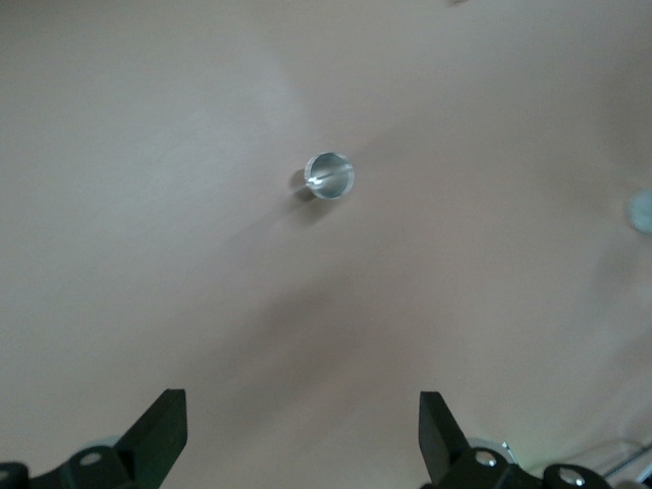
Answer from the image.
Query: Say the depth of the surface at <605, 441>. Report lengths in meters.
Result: 0.688 meters
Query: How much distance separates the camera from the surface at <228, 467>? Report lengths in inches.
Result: 19.7 inches
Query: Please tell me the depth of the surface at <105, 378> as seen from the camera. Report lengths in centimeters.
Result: 45.3 centimeters
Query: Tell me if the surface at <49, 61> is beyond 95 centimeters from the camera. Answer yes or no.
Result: no
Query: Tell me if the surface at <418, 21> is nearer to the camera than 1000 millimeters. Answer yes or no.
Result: yes
